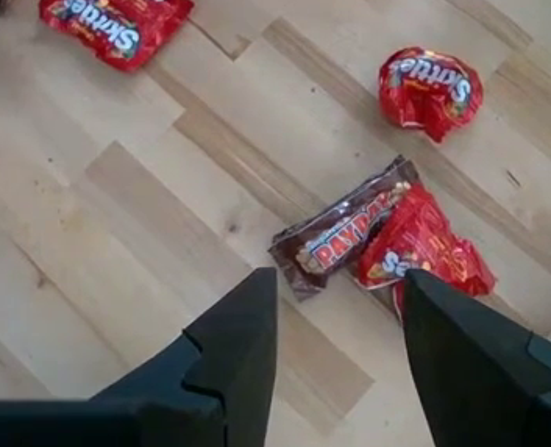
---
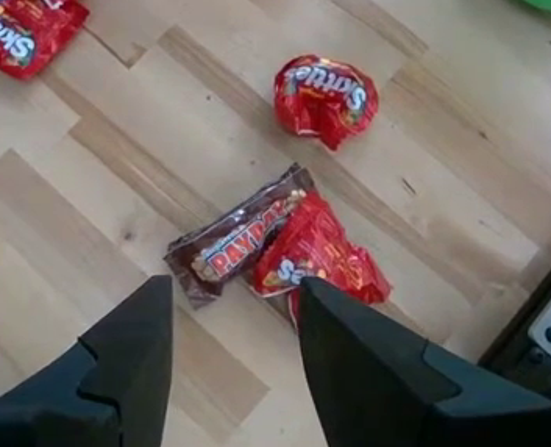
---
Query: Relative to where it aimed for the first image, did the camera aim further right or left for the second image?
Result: right
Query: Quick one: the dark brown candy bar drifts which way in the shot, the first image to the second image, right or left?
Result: left
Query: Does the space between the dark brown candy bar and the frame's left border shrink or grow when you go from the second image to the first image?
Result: grow
